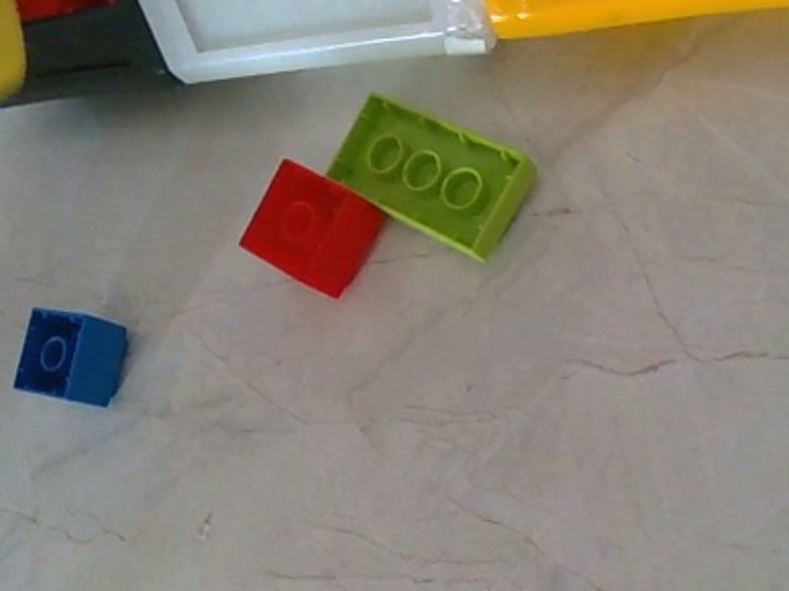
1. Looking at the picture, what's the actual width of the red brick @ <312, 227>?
3.8 centimetres
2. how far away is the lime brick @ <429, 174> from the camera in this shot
24.6 centimetres
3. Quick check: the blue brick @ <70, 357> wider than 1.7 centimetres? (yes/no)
Yes
